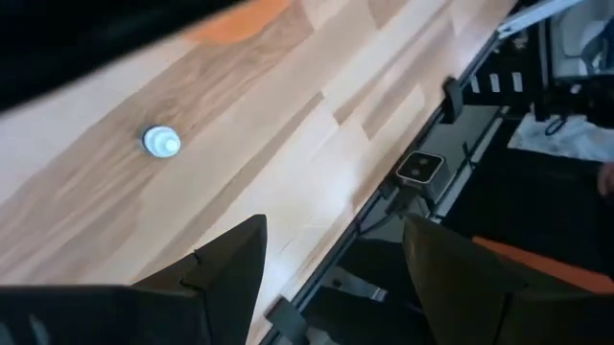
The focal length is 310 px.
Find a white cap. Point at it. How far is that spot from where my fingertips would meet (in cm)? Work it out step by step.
Where the fingertips would meet: pixel (337, 230), depth ≈ 11.0 cm
White cap: pixel (160, 138), depth ≈ 17.5 cm
Ahead = object depth − fingertip depth = 17.5 − 11.0 = 6.5 cm
Right of the fingertips ≈ -9.4 cm
Down from the fingertips ≈ -4.0 cm
Straight-line distance = √(ahead² + right² + down²) = √(6.5² + (-9.4)² + (-4.0)²) = 12.1 cm
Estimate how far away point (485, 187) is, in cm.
227.2
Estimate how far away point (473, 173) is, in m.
2.418
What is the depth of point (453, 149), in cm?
230.3
